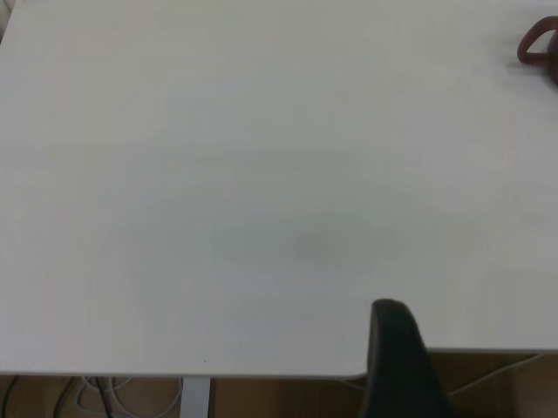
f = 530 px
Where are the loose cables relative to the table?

The cables are below the white table, near the floor.

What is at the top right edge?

It looks like a dark reddish-brown mug with a handle, partly out of view.

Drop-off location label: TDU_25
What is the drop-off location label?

TDU_25

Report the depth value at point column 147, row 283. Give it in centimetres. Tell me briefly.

The depth is 49.4 centimeters.

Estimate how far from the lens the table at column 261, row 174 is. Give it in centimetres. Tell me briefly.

54.1 centimeters from the camera.

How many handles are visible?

There is one handle visible.

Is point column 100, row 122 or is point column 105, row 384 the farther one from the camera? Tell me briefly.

I'd go with point column 105, row 384.

